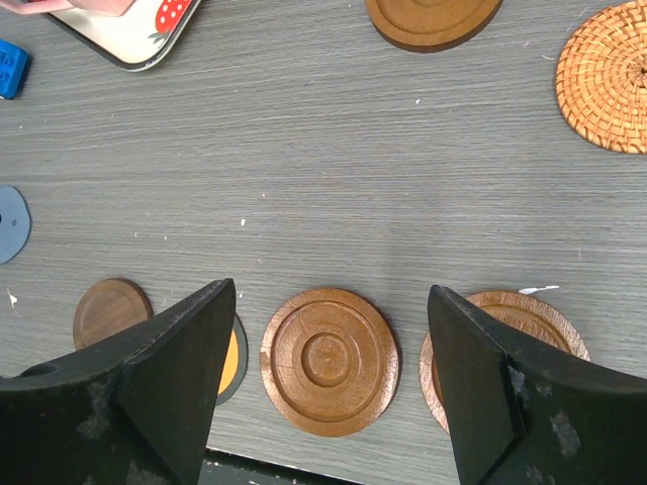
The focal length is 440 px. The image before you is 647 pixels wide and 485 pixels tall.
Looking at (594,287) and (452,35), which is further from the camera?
(452,35)

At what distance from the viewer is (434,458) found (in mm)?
303

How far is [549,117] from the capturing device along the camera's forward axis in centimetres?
30.1

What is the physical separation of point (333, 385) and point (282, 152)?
0.19m

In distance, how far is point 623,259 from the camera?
0.904 feet

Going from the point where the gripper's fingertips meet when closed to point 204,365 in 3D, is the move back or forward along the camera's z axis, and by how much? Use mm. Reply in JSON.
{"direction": "back", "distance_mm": 30}

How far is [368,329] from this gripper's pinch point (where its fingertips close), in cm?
17.8

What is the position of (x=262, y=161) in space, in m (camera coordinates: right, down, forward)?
(-0.052, -0.070, 0.376)

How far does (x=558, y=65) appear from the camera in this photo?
0.30m

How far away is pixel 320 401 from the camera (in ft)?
1.07

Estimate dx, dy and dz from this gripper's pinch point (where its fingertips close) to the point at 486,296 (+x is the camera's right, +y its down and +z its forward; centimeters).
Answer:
(11.0, 1.9, 14.5)

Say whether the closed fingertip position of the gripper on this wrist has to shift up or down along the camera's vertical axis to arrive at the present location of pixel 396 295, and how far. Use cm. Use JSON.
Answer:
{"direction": "down", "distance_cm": 2.2}

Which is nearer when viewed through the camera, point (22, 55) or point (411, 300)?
point (411, 300)

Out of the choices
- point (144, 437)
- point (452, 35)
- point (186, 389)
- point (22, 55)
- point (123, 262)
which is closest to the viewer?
point (144, 437)

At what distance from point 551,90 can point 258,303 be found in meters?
0.27

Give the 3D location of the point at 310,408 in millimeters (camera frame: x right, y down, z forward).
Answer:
(-9, 126, 329)

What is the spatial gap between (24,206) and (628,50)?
1.836ft

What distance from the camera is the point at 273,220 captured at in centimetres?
36.6

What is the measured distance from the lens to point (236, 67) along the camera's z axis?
1.303 feet

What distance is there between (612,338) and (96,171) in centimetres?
46.4

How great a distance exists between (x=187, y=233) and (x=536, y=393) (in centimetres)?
36.3

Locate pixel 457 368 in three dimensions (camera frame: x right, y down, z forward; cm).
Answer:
(3.5, 3.3, 11.2)

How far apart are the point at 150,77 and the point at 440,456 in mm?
420

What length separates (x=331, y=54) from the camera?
1.201 feet

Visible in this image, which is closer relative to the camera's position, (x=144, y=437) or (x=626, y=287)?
(x=144, y=437)

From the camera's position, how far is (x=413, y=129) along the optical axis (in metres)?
0.33

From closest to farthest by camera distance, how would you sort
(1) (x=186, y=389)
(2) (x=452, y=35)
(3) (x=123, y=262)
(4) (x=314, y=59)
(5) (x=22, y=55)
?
(1) (x=186, y=389)
(2) (x=452, y=35)
(4) (x=314, y=59)
(3) (x=123, y=262)
(5) (x=22, y=55)
